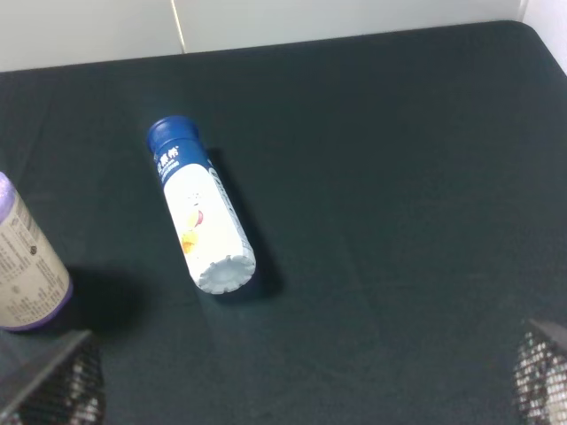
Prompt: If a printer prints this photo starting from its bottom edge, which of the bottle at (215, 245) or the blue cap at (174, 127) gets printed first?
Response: The bottle

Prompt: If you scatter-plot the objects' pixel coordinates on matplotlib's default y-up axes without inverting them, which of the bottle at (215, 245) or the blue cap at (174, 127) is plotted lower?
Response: The blue cap

